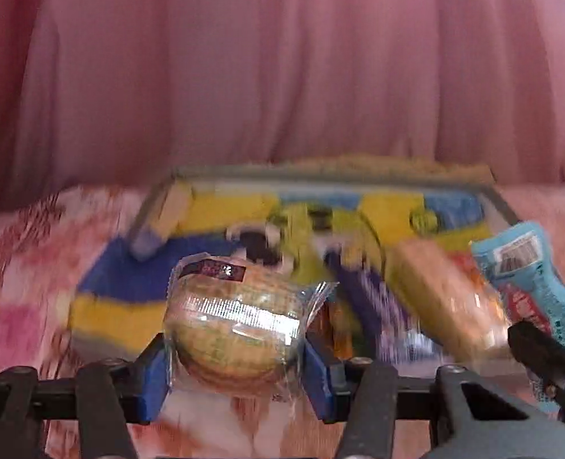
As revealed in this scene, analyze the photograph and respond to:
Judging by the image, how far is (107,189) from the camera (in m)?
0.44

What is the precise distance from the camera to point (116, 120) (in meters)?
0.50

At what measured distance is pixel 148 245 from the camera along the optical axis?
1.111ft

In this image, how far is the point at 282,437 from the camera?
0.746ft

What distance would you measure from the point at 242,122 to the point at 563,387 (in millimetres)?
529

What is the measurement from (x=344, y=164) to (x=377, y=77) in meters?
0.13

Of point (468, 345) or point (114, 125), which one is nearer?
point (468, 345)

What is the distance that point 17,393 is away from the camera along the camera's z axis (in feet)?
0.25

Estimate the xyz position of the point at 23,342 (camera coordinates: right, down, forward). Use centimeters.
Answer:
(-17.9, 7.9, 24.6)

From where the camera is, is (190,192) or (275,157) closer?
(190,192)

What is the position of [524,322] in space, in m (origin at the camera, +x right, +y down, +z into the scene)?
(0.102, 0.037, 0.153)

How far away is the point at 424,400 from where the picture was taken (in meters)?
0.09

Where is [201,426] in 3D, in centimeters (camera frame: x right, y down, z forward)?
(-4.6, 11.7, 22.8)

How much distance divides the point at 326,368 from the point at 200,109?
20.29 inches

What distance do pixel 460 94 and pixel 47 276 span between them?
0.58 metres

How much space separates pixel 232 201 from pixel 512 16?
474mm

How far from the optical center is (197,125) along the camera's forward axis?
1.894ft

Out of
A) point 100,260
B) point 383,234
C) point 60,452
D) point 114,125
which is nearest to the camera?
point 60,452

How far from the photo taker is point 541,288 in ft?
0.47

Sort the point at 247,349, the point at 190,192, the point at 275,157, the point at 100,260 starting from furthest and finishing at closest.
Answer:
the point at 275,157
the point at 190,192
the point at 100,260
the point at 247,349

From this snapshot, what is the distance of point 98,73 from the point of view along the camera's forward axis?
1.485ft

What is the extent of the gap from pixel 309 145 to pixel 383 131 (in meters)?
0.11
